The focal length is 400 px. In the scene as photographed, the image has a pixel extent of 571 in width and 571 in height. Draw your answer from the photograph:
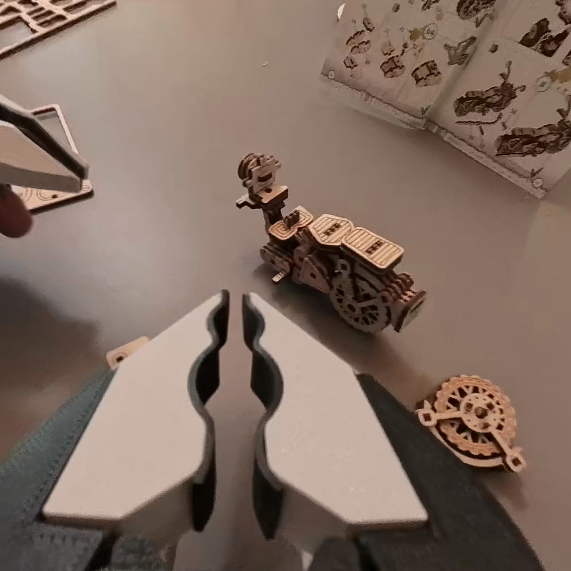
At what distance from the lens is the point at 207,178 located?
0.258 m

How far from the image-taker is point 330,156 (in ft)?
0.929

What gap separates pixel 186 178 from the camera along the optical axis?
0.256 m

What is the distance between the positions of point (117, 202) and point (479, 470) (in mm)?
235

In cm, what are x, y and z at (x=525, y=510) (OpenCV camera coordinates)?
(9.7, 9.4, 16.8)

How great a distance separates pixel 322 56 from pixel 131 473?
362 millimetres

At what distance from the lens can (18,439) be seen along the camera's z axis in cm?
15.4

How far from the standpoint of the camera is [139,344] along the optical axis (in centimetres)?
18.5

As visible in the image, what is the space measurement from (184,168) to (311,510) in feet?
0.779

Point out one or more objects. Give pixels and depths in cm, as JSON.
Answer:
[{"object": "folded instruction sheet", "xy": [509, 9], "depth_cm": 26.1}]

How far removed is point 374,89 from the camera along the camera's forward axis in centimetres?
30.6

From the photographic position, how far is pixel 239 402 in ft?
0.583

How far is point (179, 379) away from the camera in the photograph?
3.46 inches

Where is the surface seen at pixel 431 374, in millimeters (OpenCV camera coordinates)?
(69, 45, 199)
